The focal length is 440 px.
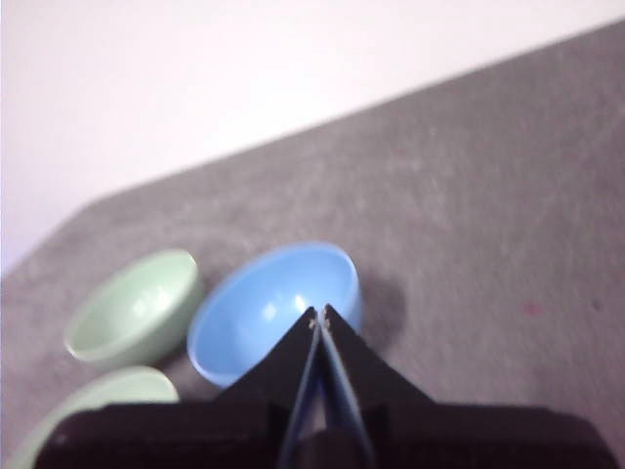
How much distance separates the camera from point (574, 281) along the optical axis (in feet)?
0.993

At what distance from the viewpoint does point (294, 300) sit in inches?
14.95

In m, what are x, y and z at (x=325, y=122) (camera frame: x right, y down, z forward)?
(0.010, -0.197, 0.785)

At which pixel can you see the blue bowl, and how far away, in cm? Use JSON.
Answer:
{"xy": [263, 308], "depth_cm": 38.2}

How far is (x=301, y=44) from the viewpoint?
2.311 ft

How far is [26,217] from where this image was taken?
3.371 feet

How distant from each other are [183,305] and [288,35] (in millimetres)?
487

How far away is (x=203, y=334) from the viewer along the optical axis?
1.113ft

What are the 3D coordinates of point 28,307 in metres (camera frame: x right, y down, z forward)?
(-0.449, 0.114, 0.681)

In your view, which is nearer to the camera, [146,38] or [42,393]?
[42,393]

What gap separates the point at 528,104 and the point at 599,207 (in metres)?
0.237

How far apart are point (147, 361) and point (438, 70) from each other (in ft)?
1.911

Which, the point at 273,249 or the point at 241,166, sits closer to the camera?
the point at 273,249

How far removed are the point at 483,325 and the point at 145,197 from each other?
30.89 inches

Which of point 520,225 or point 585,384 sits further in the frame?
point 520,225

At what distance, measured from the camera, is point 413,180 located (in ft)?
1.665

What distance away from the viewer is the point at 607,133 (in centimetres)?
42.7

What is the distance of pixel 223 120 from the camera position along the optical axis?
81.7cm
